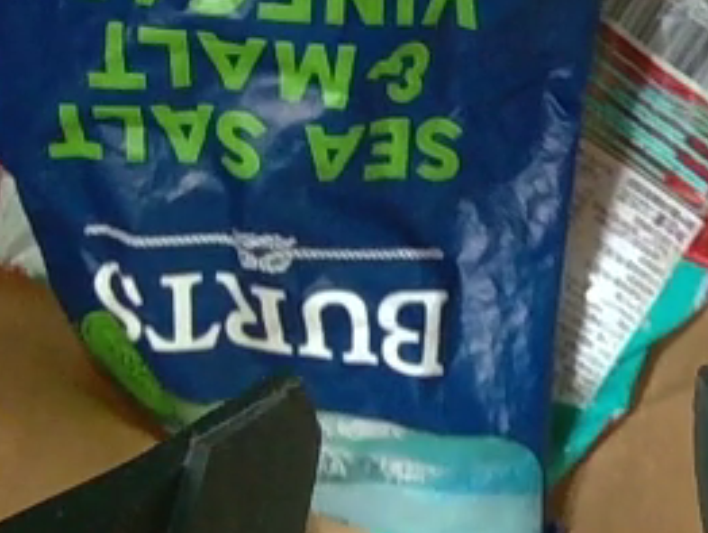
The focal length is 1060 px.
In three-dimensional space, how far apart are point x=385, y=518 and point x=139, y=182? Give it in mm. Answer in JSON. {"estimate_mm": 90}
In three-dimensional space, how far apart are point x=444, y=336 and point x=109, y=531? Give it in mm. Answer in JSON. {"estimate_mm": 137}
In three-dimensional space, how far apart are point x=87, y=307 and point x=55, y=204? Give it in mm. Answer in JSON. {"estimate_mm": 25}
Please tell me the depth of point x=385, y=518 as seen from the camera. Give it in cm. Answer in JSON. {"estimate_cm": 24.0}
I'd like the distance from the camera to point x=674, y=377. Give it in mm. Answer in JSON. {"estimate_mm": 240}
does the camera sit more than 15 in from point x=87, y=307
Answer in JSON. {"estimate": false}
